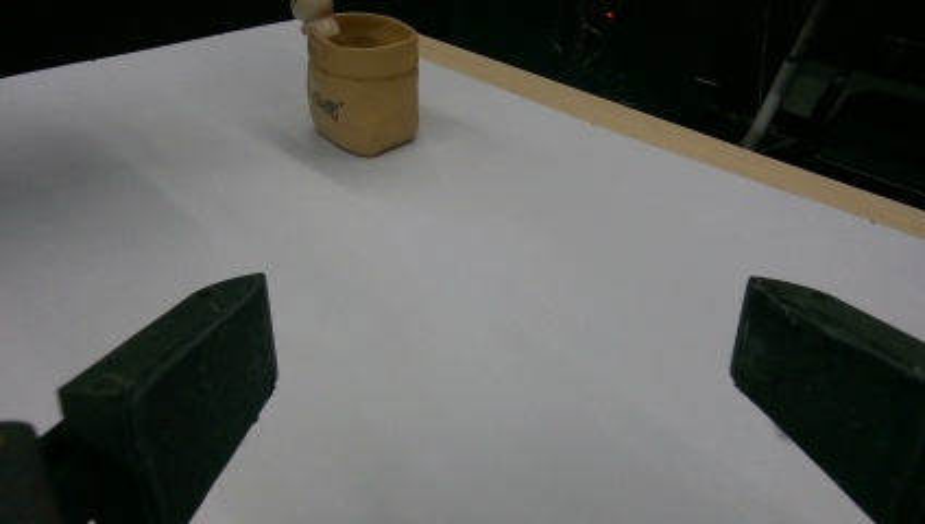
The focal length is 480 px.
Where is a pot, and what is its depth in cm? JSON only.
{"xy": [365, 84], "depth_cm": 30.4}
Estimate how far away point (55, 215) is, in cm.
27.8
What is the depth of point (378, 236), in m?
0.275
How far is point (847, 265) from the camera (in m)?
0.272
